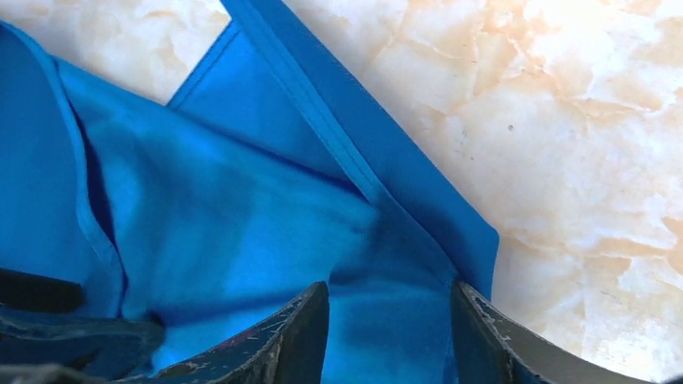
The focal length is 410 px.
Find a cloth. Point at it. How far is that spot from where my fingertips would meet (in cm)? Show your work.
Where the fingertips would meet: pixel (389, 289), depth ≈ 14.9 cm
Cloth: pixel (241, 193), depth ≈ 16.9 cm
Forward = object depth - fingertip depth = 16.9 - 14.9 = 2.0 cm
Right of the fingertips ≈ -6.1 cm
Down from the fingertips ≈ -3.6 cm
Total distance = √(forward² + right² + down²) = √(2.0² + (-6.1)² + (-3.6)²) = 7.4 cm
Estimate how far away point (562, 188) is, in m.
0.14
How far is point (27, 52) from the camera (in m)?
0.20
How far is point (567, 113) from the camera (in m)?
0.14
